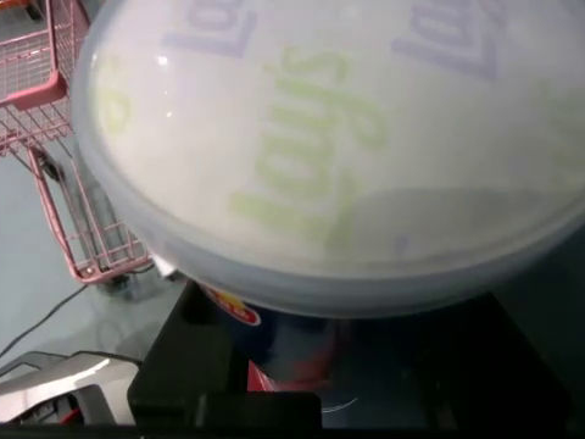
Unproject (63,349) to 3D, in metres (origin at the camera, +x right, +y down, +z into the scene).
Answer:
(-0.617, 0.352, 1.085)

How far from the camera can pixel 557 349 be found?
237 millimetres

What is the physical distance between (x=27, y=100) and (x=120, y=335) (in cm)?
73.3

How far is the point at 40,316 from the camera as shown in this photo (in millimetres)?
1147

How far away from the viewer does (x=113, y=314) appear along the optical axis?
1.139m

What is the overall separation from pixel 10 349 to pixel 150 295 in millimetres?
397

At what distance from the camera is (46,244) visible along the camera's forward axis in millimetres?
1259

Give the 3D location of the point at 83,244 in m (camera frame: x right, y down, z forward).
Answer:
(-0.648, 0.079, 1.249)

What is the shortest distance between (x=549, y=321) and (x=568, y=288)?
0.093 feet

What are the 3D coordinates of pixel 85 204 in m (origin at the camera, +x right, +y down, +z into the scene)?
(-0.660, -0.048, 1.286)

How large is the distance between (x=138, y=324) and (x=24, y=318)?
0.335 metres

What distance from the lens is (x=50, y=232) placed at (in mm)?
1276

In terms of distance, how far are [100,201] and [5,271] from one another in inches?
13.52

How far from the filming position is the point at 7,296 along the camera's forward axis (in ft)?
3.883

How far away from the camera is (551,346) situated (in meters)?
0.238

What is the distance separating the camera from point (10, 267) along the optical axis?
4.026 ft

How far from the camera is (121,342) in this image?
1096mm

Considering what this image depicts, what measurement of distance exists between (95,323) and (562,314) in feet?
3.800
